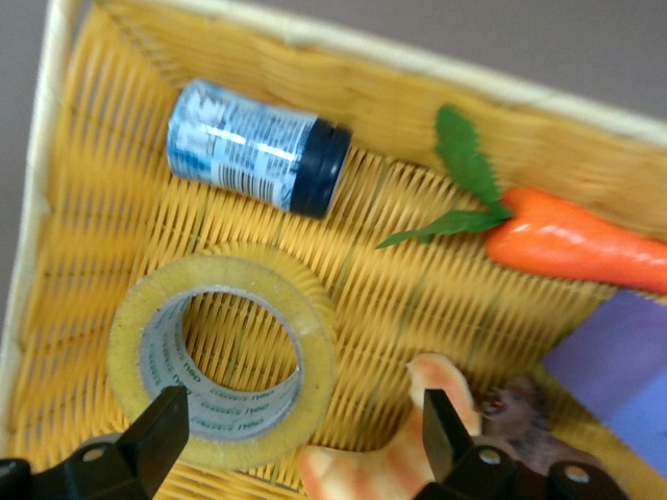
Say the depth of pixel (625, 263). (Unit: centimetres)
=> 19.9 centimeters
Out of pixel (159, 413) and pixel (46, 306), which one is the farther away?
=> pixel (46, 306)
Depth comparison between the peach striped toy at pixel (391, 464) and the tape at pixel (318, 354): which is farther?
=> the peach striped toy
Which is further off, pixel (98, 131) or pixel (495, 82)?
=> pixel (98, 131)
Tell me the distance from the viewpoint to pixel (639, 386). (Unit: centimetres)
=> 17.7 centimeters
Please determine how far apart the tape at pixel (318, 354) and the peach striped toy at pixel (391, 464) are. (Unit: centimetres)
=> 8.7 centimeters
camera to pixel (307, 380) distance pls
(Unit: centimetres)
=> 19.5 centimeters
